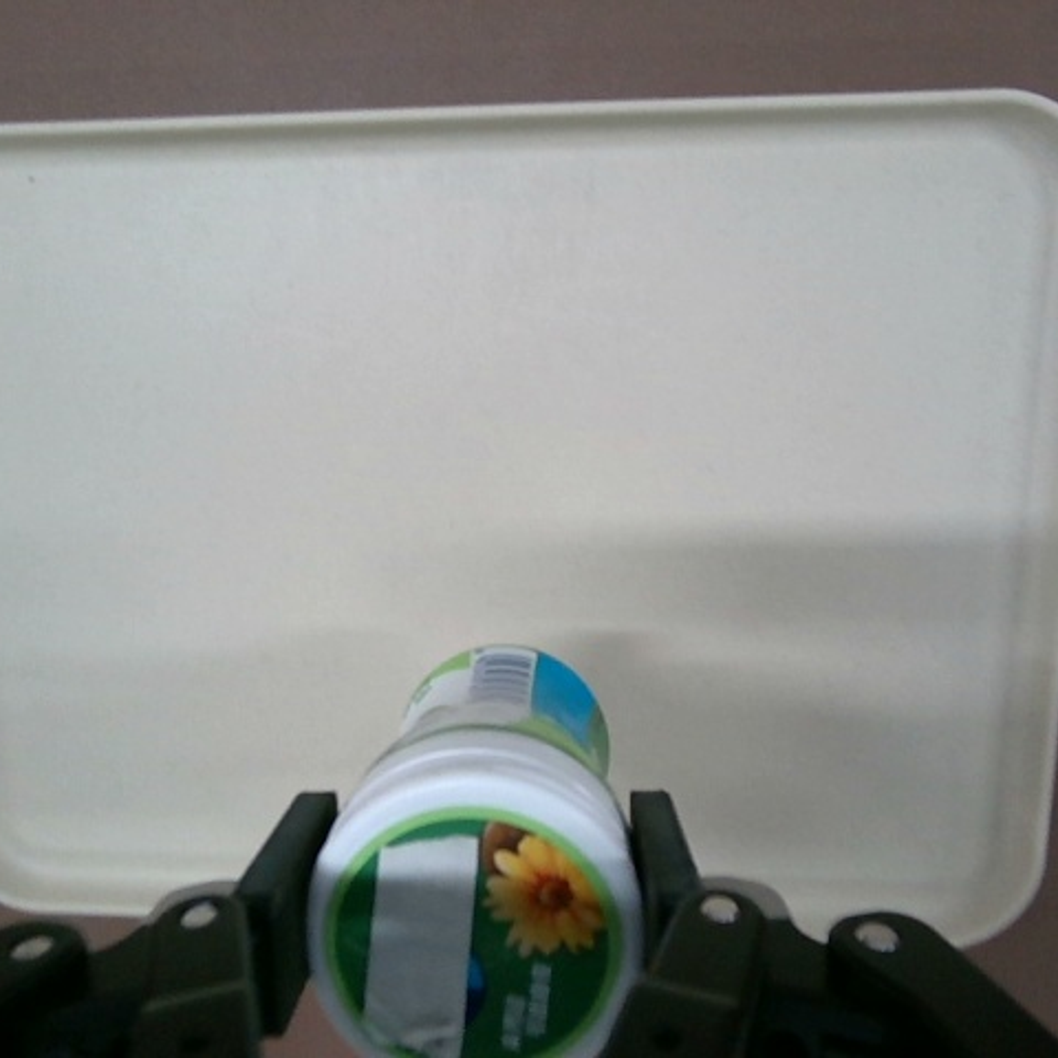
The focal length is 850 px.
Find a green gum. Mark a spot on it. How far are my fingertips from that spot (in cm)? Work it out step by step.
Where the fingertips would meet: at (485, 822), depth ≈ 15.5 cm
Green gum: at (474, 882), depth ≈ 13.0 cm
Forward = object depth - fingertip depth = 13.0 - 15.5 = -2.5 cm
Right of the fingertips ≈ 0.0 cm
Down from the fingertips ≈ 0.1 cm
Straight-line distance = √(forward² + right² + down²) = √((-2.5)² + 0.0² + 0.1²) = 2.5 cm
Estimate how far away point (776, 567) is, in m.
0.28
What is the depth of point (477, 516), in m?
0.28
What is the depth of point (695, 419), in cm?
26.9
